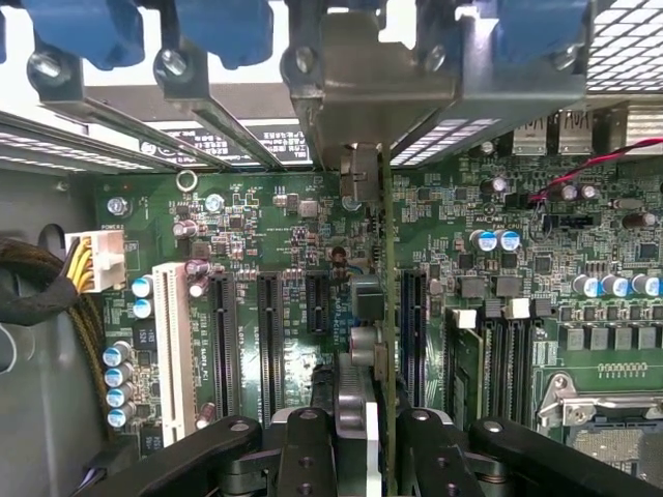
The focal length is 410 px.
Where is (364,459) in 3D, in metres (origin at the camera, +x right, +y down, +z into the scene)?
(0.009, 0.052, 0.103)

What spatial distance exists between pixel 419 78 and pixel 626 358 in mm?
181

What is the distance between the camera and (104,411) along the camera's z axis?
180mm

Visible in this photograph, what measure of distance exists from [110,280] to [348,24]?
143 mm

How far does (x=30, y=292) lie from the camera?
13.4 centimetres

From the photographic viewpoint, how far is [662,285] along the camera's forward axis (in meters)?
0.17

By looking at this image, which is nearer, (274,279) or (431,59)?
(431,59)

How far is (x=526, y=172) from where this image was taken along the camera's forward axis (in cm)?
17.2

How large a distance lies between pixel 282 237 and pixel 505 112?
0.382 feet

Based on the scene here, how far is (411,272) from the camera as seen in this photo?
0.17m

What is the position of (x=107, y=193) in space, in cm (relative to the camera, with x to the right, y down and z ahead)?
(-9.5, -2.6, 17.2)

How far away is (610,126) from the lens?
0.15 m

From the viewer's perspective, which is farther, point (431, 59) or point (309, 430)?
point (309, 430)

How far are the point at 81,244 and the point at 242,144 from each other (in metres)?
0.08

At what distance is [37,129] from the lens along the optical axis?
3.43 inches

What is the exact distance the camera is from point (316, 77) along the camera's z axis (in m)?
0.07

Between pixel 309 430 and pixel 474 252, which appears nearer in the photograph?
pixel 309 430
